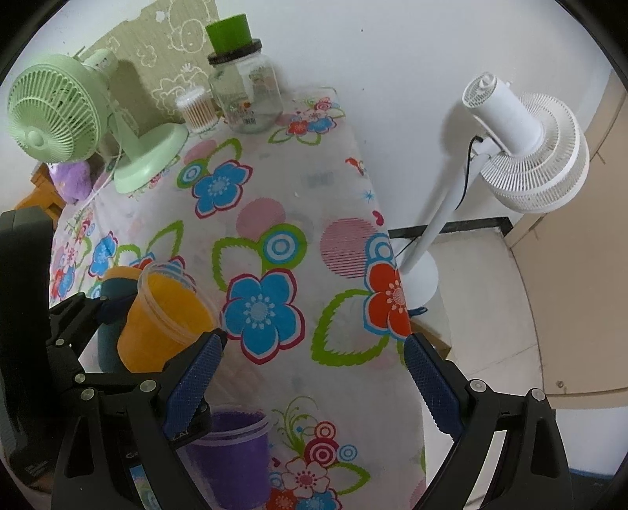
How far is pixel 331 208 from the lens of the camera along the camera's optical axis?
0.807ft

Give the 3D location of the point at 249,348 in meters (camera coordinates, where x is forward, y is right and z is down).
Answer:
(0.200, -0.056, 0.071)

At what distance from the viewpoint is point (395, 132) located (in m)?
0.49

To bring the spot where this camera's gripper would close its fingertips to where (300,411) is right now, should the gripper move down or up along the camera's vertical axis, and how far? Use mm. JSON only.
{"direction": "down", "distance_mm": 82}

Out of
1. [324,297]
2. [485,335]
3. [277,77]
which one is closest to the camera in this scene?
[324,297]

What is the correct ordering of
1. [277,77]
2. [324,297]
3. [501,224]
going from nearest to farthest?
[324,297]
[277,77]
[501,224]

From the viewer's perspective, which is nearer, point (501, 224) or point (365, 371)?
point (365, 371)

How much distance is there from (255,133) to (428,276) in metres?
0.83

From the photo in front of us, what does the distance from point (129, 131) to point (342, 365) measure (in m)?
0.47

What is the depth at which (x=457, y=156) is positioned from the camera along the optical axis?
0.56 metres

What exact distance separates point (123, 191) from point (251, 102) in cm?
27.6

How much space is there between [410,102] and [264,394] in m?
0.58

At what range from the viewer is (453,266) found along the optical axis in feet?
3.12

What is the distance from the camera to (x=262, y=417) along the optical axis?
172 millimetres

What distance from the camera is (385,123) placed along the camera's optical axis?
46.4 cm

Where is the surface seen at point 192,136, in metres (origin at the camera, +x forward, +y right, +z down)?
(0.347, -0.214, -0.237)

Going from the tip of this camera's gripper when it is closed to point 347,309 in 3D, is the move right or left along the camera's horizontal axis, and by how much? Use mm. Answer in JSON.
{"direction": "right", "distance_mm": 29}

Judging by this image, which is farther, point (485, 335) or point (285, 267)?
point (485, 335)

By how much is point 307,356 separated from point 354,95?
1.578 feet

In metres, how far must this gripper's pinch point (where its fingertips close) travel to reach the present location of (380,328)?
0.09

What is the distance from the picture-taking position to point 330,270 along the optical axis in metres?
0.22

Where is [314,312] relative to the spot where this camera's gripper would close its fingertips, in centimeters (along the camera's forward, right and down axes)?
(7.7, 0.1, 0.1)

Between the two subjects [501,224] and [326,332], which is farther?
[501,224]

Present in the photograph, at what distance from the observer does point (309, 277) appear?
0.719 ft

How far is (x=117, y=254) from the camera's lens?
10.43 inches

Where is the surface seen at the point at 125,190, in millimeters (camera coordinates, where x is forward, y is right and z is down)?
(315, -331, -138)

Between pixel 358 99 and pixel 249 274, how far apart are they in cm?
42.7
